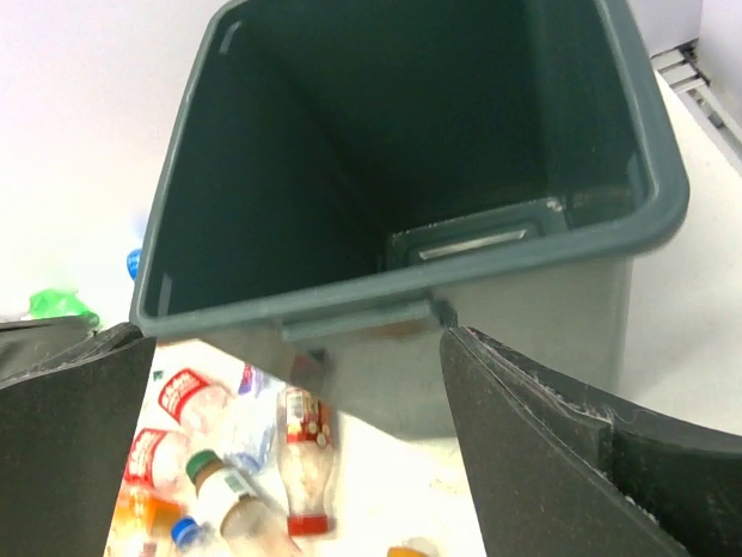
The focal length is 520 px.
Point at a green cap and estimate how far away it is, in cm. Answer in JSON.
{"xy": [204, 458], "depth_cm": 58.8}
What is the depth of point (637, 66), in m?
0.21
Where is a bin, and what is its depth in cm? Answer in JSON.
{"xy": [422, 179], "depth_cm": 59.5}
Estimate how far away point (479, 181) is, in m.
0.59
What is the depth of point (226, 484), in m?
0.55
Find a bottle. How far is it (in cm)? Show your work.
Pixel: (306, 452)
Endpoints: (277, 461), (333, 461)
Apparent span = 333 - 277 = 56 px
Real span ≈ 5.9 cm
Depth = focal length * real span / apparent span = 520 * 5.9 / 56 = 54.8 cm
